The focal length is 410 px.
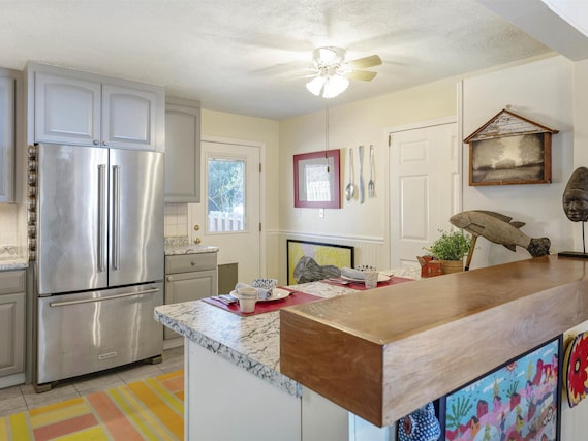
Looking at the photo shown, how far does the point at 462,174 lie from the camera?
235 centimetres

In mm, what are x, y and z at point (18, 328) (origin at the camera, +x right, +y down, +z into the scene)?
(-1949, 766, 2870)

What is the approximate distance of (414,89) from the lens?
355 cm

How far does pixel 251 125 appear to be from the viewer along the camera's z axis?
472 centimetres

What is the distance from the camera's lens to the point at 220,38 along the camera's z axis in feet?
8.15

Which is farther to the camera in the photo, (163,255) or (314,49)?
(163,255)

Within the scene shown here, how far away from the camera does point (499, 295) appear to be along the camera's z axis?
940mm

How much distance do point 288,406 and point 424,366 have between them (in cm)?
52

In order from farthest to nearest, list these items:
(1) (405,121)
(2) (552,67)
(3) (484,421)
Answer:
(1) (405,121)
(2) (552,67)
(3) (484,421)

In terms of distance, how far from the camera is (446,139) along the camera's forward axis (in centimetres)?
334

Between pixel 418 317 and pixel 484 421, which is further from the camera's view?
pixel 484 421

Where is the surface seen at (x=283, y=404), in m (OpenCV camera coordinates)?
(-0.03, 0.49, 1.09)

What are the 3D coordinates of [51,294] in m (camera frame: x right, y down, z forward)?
(-1.71, 0.52, 2.86)

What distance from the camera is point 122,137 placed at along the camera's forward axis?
126 inches

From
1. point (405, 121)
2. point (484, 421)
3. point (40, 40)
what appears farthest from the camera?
point (405, 121)

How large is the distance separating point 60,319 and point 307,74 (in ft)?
8.42

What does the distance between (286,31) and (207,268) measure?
218cm

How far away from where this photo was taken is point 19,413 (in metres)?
2.54

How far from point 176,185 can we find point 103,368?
5.41 feet

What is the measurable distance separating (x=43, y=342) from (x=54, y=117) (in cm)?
158

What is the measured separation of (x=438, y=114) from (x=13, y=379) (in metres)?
3.81

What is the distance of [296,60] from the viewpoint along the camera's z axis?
2.87 meters

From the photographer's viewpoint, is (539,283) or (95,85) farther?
(95,85)
